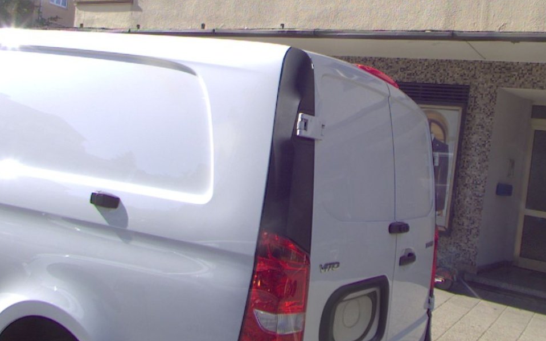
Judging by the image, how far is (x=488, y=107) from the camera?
7252 millimetres

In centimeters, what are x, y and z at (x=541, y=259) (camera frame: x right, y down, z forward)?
(391, 124, 809)

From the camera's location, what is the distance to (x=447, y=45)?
21.9ft

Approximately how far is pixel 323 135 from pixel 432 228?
129 centimetres

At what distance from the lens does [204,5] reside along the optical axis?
9.95 meters

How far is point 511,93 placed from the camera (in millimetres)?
7531

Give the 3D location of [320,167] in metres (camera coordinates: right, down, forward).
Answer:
(0.15, -0.01, 1.72)

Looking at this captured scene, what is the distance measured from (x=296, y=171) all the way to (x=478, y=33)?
529cm

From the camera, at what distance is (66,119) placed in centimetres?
230

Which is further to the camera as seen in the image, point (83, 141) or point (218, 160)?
point (83, 141)

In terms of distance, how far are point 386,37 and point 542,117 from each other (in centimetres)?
296

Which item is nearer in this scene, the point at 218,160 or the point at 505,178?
the point at 218,160

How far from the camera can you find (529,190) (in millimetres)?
8182

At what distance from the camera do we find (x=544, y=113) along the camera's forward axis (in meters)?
8.10

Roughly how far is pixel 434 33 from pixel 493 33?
794mm

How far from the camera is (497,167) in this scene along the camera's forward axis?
7.50 metres

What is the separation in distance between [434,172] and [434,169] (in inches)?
1.2

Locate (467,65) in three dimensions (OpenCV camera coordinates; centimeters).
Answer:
(261, -135, 741)

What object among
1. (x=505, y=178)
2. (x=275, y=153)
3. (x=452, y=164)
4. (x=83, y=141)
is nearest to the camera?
(x=275, y=153)

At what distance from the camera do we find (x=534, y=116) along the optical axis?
26.8 ft

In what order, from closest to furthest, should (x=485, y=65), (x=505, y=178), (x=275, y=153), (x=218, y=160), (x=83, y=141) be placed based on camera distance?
(x=275, y=153) < (x=218, y=160) < (x=83, y=141) < (x=485, y=65) < (x=505, y=178)

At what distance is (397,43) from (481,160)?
1.85 metres
